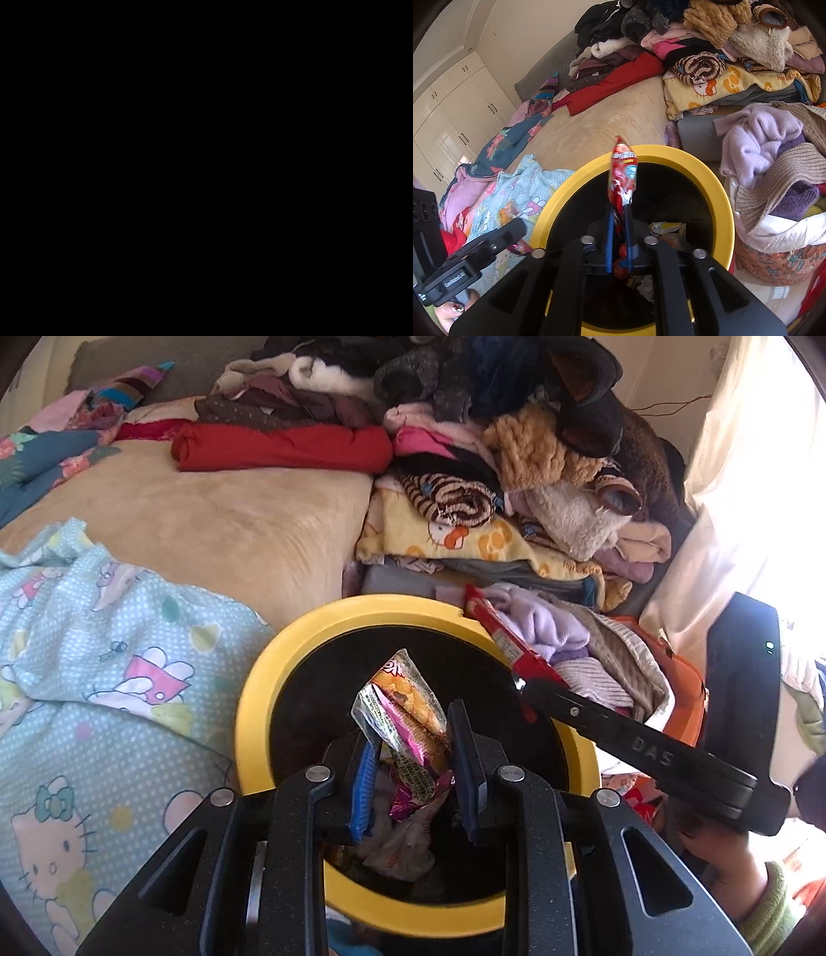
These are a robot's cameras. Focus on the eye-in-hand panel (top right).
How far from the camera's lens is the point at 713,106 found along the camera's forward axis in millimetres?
537

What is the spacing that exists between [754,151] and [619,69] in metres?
0.634

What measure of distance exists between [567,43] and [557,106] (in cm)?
67.6

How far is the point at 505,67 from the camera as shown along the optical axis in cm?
172.5

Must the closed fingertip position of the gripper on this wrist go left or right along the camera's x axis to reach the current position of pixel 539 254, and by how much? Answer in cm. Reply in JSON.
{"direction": "left", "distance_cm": 4.1}

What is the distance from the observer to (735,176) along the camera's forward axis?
10.62 inches

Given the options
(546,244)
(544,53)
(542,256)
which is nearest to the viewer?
(542,256)

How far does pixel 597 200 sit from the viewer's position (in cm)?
29.1

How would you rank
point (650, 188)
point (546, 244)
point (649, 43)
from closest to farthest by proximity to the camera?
point (546, 244) → point (650, 188) → point (649, 43)

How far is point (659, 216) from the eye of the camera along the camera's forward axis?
0.328 m

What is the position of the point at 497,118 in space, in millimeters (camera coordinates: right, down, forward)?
(-2291, -958, 2224)

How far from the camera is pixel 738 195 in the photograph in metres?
0.249

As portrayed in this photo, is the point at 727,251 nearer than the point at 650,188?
Yes

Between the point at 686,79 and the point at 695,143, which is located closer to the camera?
the point at 686,79

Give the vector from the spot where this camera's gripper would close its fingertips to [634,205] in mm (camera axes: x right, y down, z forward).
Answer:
(32, 36, 189)

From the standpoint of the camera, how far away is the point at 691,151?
64.6 centimetres

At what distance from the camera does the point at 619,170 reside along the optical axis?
132mm

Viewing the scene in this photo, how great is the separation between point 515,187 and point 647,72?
2.229ft

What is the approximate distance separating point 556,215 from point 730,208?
0.249 m

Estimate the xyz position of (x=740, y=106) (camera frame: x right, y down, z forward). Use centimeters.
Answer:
(47.9, -25.0, 44.9)

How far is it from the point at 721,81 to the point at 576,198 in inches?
24.00

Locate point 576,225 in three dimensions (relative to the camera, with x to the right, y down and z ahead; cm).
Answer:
(-7.8, 10.3, 27.5)

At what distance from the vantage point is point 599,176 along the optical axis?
272 millimetres

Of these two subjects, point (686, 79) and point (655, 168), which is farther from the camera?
point (686, 79)

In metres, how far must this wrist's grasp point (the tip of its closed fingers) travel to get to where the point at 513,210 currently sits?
0.110

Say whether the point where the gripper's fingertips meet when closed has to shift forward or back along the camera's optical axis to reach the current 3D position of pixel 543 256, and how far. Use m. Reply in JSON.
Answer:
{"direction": "back", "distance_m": 0.065}

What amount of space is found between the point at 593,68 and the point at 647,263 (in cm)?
88.2
